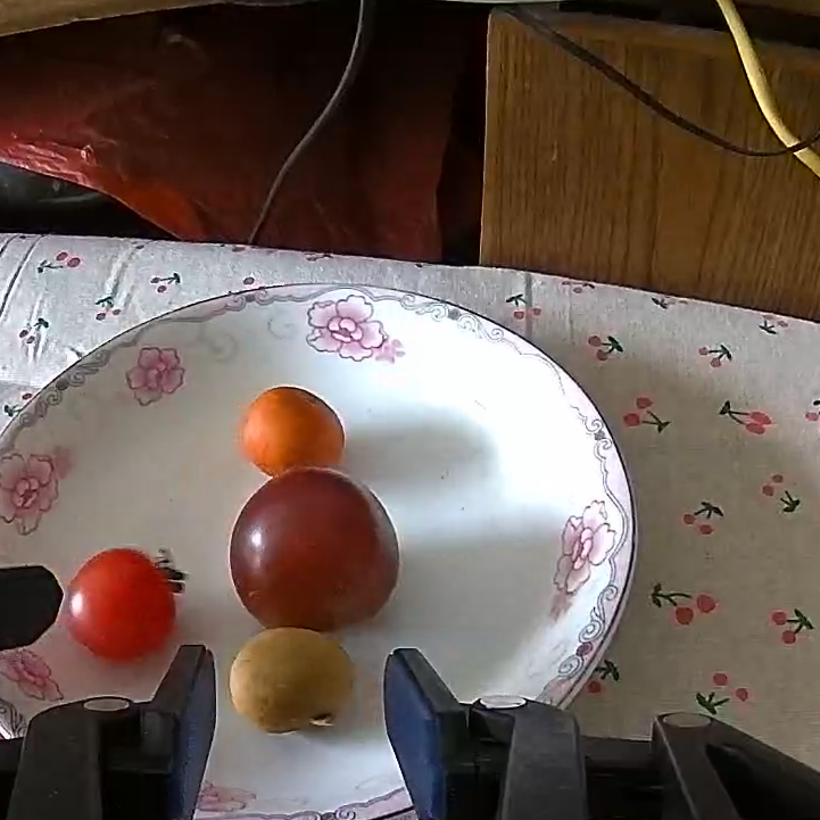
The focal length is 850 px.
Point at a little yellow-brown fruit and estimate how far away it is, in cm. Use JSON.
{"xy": [291, 677], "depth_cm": 18.4}
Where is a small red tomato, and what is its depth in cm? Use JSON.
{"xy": [121, 603], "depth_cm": 20.6}
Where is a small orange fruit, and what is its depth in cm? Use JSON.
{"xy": [291, 430], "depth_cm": 24.3}
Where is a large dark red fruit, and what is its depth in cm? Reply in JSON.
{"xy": [314, 549], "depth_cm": 19.6}
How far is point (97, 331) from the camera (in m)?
0.315
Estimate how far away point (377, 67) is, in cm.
44.0
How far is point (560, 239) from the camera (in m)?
0.295
